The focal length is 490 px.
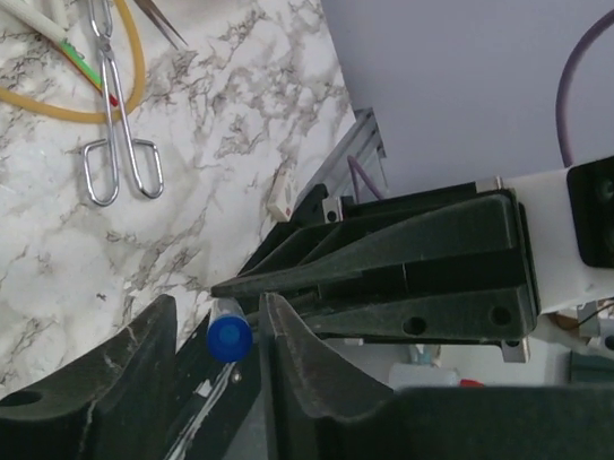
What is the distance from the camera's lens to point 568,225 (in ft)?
0.69

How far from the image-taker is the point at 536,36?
2.146 feet

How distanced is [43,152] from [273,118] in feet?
0.98

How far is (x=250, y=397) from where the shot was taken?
19.97 inches

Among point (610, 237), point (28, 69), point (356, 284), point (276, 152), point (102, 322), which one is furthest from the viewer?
point (276, 152)

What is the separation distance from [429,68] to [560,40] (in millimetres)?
159

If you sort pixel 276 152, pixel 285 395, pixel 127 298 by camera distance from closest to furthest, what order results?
pixel 285 395 < pixel 127 298 < pixel 276 152

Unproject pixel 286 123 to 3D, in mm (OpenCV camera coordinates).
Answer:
(-27, -128, 598)

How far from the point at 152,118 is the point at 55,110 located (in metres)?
0.10

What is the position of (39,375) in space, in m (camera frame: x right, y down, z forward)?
(-0.181, 0.099, 0.308)

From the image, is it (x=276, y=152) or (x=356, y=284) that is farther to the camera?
(x=276, y=152)

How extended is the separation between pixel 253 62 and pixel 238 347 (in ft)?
1.52

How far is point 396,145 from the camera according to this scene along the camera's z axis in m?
0.82

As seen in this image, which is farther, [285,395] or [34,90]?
[34,90]

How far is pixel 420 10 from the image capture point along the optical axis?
0.69 meters

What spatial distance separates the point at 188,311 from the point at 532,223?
12.27 inches

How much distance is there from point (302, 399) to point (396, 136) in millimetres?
776

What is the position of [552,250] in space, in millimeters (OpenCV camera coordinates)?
(98, 8, 211)

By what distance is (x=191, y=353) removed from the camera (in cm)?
43.5

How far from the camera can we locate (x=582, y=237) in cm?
20.8

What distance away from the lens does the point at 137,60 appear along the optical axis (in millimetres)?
392

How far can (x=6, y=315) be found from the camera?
0.952ft
